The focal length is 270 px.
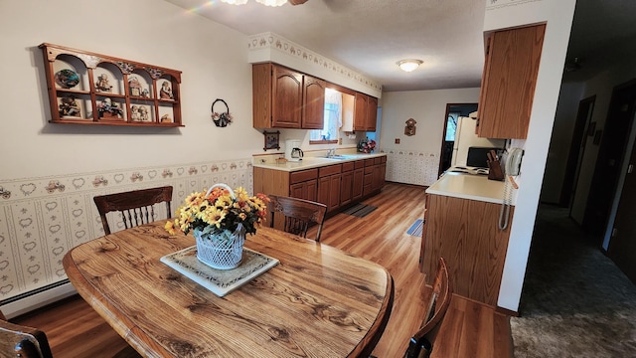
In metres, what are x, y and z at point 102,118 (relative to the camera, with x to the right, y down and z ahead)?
(-1.54, -0.43, 1.94)

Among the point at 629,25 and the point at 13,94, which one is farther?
the point at 629,25

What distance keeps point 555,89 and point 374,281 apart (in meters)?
1.67

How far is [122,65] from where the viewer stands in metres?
1.99

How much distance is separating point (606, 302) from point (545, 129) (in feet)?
5.23

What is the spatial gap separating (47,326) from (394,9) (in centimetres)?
339

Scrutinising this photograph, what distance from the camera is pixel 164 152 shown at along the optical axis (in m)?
2.42

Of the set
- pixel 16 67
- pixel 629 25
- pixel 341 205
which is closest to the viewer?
pixel 16 67

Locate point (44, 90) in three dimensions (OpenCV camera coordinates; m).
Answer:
(-1.76, -0.57, 1.74)

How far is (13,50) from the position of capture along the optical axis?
162 centimetres

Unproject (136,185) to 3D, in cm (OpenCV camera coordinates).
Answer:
(-151, 5, 225)

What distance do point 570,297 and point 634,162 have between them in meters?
1.61

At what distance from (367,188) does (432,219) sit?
2.76 metres

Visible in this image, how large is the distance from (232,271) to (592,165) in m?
4.81

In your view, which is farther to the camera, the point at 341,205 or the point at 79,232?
the point at 341,205

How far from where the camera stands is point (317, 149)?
15.0 ft

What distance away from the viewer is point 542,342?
5.66 ft

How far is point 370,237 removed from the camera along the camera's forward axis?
3340 mm

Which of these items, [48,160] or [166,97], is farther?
[166,97]

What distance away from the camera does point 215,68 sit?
9.00 feet

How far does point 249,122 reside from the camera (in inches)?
126

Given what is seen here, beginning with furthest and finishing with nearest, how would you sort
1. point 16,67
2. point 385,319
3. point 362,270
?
point 16,67, point 362,270, point 385,319

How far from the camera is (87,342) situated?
63.7 inches
